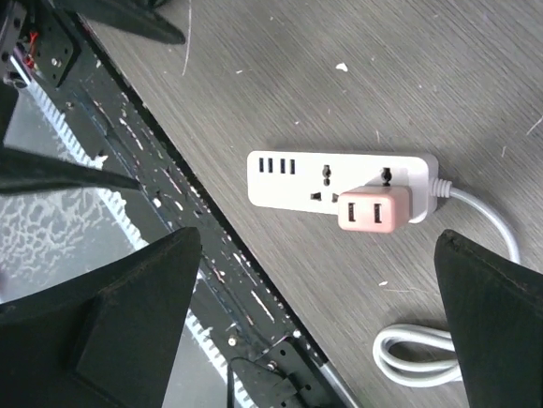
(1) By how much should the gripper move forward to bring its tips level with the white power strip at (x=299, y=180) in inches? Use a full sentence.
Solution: Looking down the gripper's axis, the fingertips are behind the white power strip at (x=299, y=180) by 5.4 inches.
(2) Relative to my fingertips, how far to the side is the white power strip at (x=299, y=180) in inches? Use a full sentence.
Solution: The side offset from the fingertips to the white power strip at (x=299, y=180) works out to 0.6 inches left.
